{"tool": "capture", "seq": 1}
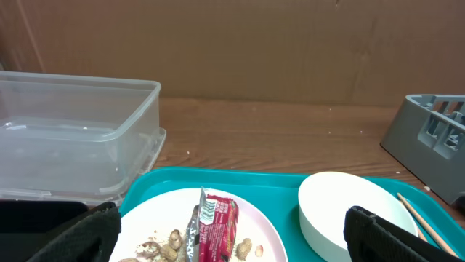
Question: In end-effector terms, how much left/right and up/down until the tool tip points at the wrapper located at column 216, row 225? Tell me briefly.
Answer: 16mm left and 111mm down in the gripper's frame.

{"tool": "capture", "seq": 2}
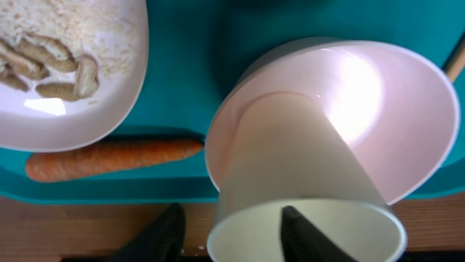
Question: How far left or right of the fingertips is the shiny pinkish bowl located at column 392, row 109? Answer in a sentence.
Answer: My estimate is 91mm right.

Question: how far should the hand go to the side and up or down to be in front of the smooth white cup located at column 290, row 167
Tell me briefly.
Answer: Just 22mm right and 24mm up.

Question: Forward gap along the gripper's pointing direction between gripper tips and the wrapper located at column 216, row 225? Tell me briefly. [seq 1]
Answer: 95mm forward.

